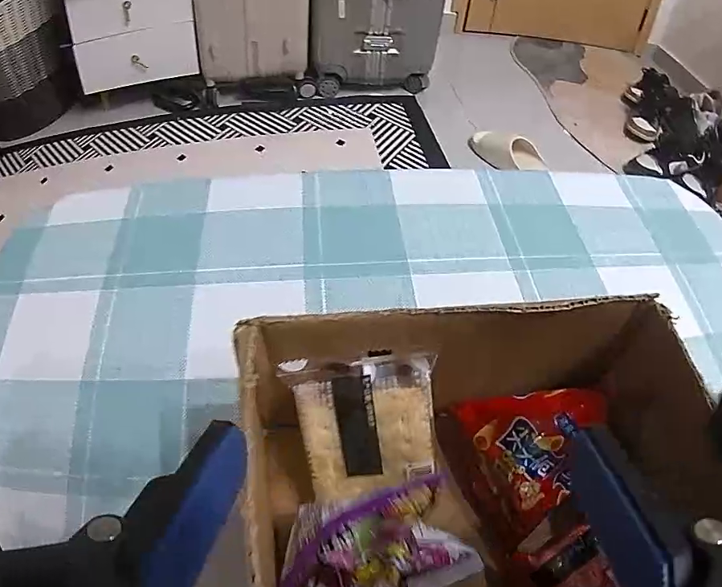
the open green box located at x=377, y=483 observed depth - Not visible
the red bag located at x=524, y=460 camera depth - 256 millimetres
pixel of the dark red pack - x=572, y=576
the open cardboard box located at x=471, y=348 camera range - 255 millimetres
